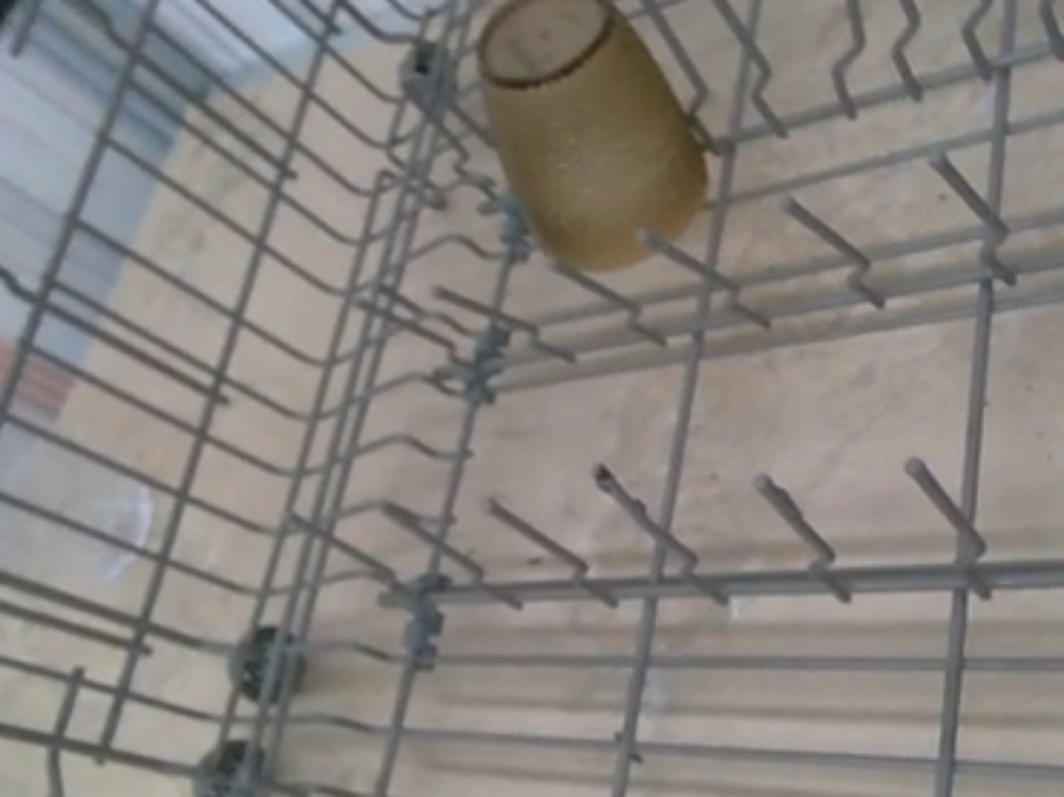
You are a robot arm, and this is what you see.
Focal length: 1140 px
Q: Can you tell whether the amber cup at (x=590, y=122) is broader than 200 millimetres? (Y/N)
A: N.
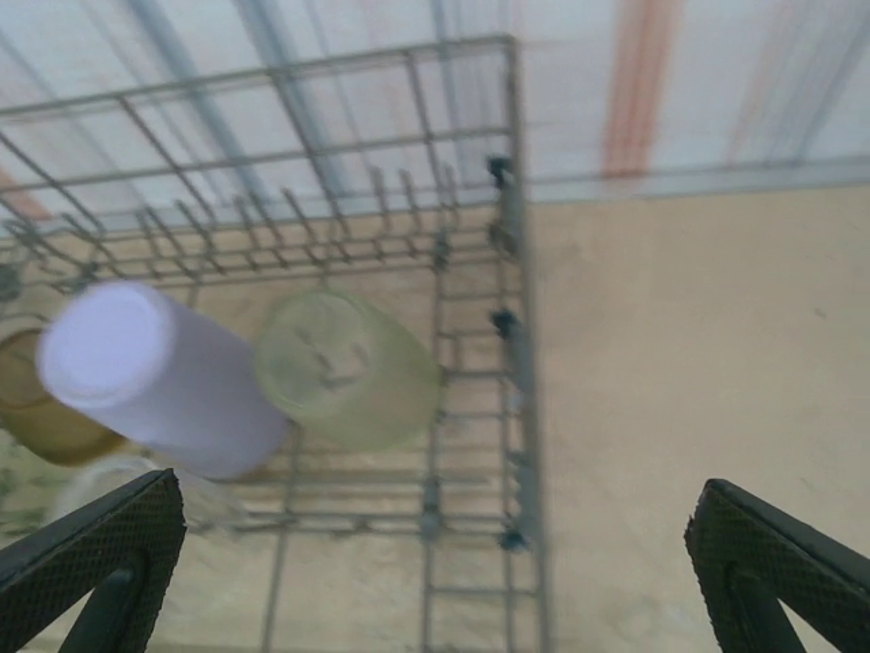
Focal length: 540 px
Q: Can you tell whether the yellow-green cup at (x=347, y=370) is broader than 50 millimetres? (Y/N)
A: Y.
